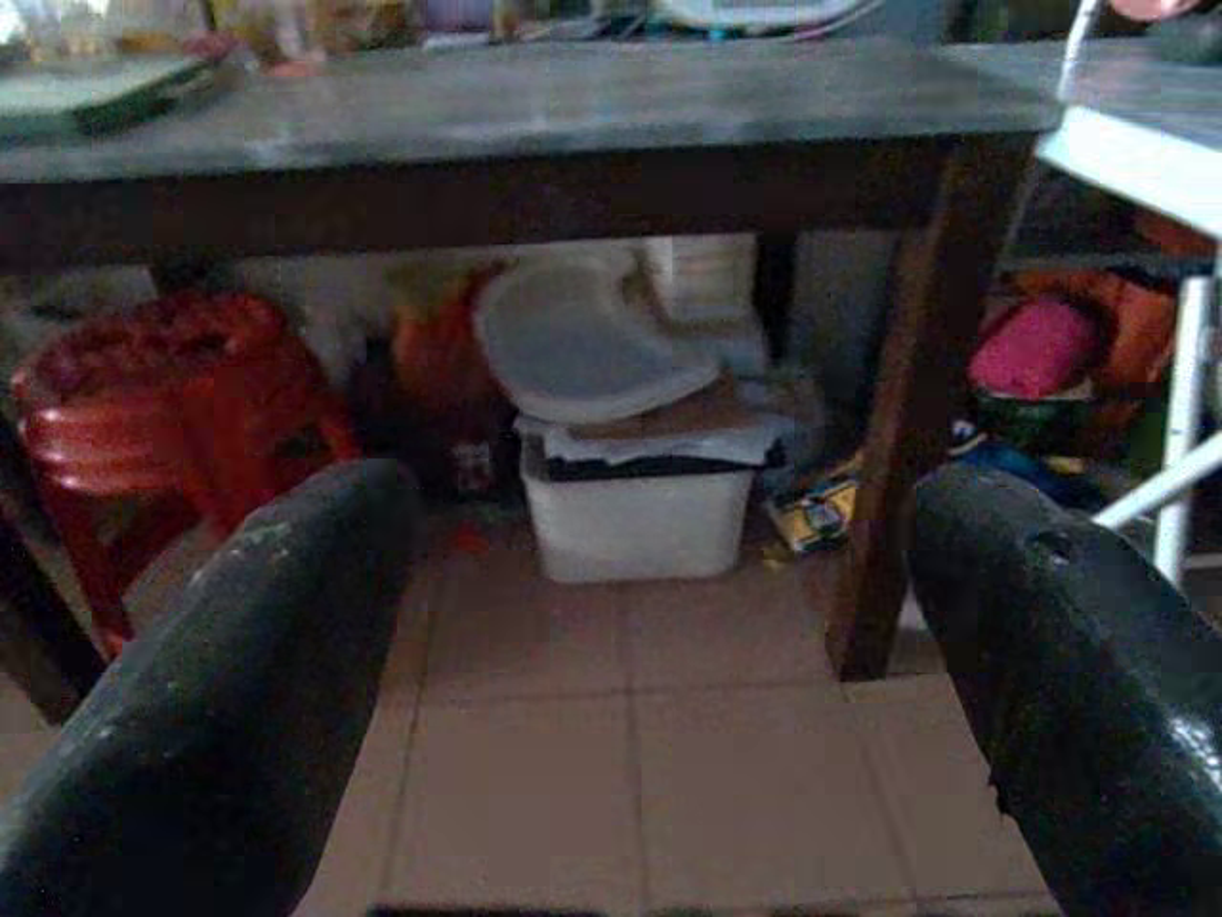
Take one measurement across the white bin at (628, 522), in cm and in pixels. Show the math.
Real size ≈ 29.1 cm
Edge pixels: (530, 511), (739, 536)
Size in the image = √((739 − 530)² + (536 − 511)²) = 210 px
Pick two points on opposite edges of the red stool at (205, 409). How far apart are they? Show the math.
Real size ≈ 31.9 cm
Edge pixels: (54, 520), (298, 342)
Size in the image = √((298 − 54)² + (520 − 342)²) = 302 px
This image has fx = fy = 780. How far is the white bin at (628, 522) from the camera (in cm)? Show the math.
Depth = focal length × real size / size in the image = 780 × 29.1 / 210 = 108.1 cm
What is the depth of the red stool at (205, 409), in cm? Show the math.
Depth = focal length × real size / size in the image = 780 × 31.9 / 302 = 82.4 cm
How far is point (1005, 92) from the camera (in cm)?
61.1
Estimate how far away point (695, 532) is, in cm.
107.6
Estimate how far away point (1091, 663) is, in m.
0.066
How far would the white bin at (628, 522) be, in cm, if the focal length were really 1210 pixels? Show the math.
Depth = focal length × real size / size in the image = 1210 × 29.1 / 210 = 167.7 cm
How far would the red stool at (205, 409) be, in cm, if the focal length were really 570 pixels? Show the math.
Depth = focal length × real size / size in the image = 570 × 31.9 / 302 = 60.2 cm
